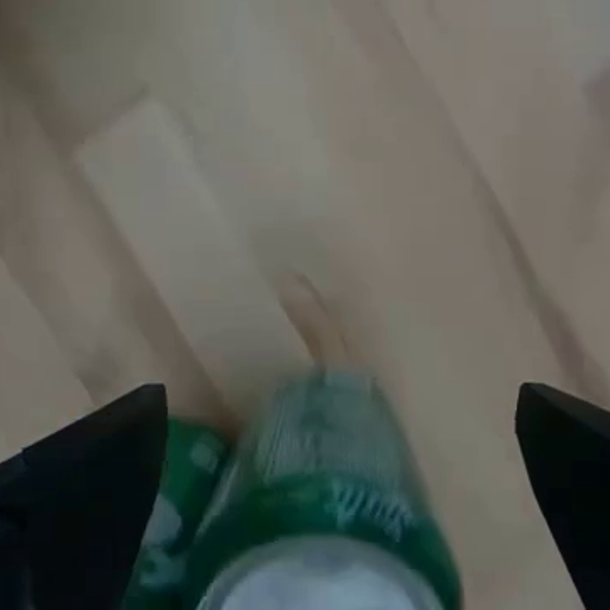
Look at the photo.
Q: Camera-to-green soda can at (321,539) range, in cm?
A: Depth: 10.9cm.
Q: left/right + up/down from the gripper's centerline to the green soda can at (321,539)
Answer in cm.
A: 0.2cm to the left and 2.5cm down, then it's aligned.
